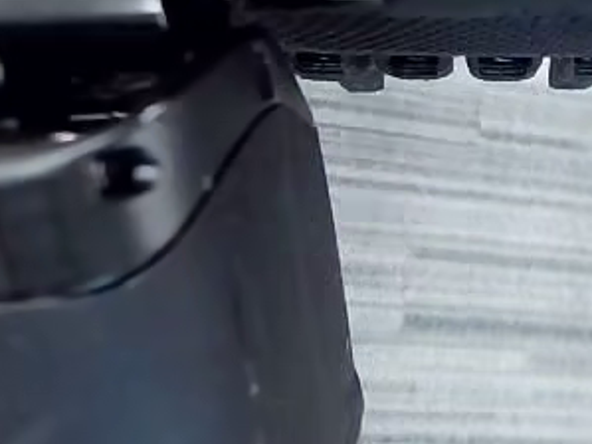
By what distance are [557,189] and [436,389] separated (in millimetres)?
265

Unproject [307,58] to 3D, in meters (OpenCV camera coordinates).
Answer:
(0.002, -0.026, 0.095)

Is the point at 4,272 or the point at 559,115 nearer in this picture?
the point at 4,272

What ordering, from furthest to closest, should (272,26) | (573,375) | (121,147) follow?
(573,375) → (272,26) → (121,147)

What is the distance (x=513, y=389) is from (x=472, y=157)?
26.2 cm

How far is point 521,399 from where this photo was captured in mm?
630

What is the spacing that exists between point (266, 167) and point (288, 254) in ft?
0.042

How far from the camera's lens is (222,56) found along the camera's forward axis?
0.203 ft

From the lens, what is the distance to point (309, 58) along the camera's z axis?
95mm

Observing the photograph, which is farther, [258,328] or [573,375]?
[573,375]

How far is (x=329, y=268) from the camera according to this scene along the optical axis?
9.8 cm

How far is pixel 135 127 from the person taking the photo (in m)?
0.052

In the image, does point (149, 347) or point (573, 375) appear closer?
point (149, 347)

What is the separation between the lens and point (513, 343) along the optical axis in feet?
2.082

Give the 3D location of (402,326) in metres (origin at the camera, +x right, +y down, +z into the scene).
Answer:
(0.115, 0.113, 0.636)

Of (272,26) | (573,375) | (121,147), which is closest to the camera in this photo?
(121,147)

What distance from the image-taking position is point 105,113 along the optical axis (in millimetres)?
54

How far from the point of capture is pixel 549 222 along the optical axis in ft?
2.116

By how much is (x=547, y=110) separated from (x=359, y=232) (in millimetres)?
267

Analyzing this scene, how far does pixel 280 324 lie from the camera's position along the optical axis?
0.075m

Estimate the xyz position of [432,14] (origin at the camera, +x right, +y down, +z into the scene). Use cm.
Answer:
(1.6, -2.4, 6.7)

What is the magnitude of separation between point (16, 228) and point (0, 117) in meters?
0.011

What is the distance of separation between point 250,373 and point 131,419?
0.54 inches
